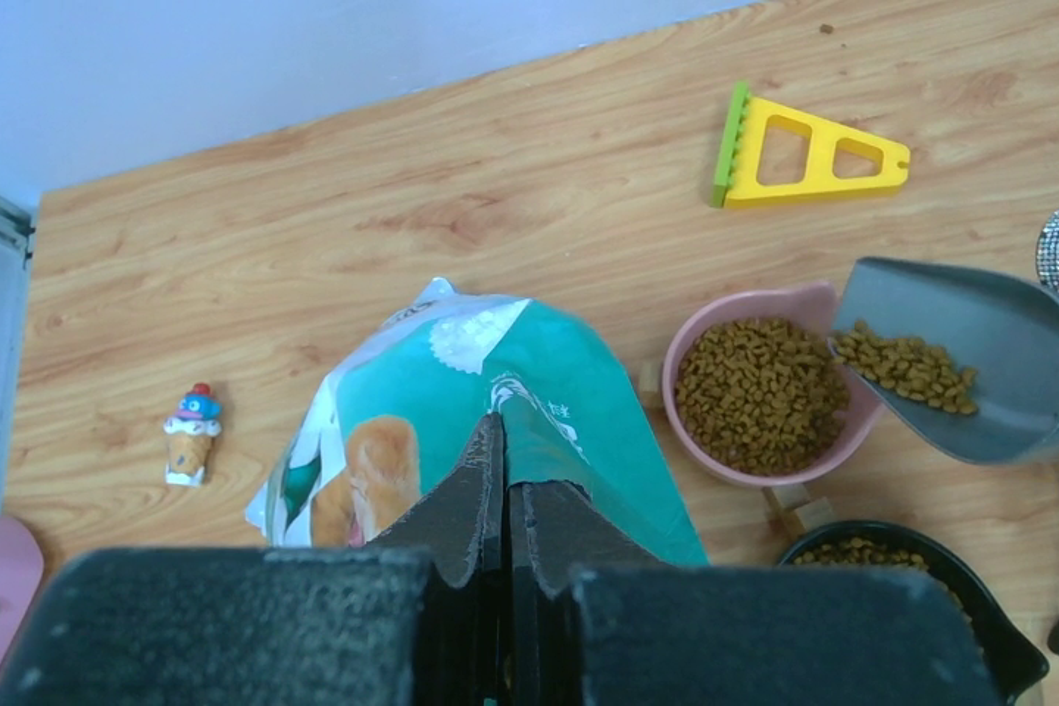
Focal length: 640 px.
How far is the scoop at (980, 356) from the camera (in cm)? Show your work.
Real size ≈ 8.5 cm
Edge pixels: (969, 462), (990, 270)
Size in the image = sqrt((990 - 969)^2 + (462 - 270)^2) = 193 px
Depth = focal length * real size / size in the image = 640 * 8.5 / 193 = 28.2 cm
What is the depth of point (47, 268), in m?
0.606
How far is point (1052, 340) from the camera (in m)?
0.248
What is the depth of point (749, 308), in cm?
42.4
